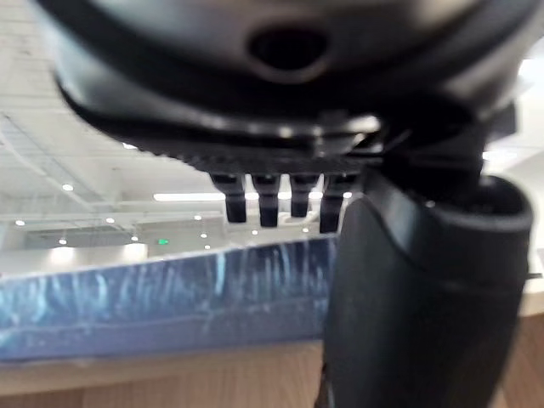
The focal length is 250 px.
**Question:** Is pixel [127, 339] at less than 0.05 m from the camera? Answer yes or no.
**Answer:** no

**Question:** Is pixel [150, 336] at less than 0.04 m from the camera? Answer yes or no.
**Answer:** no

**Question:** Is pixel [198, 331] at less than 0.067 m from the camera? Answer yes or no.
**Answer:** no

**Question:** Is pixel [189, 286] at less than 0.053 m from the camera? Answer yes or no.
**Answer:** no

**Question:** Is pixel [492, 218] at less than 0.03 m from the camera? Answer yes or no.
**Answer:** no

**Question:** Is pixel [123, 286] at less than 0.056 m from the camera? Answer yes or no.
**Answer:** no

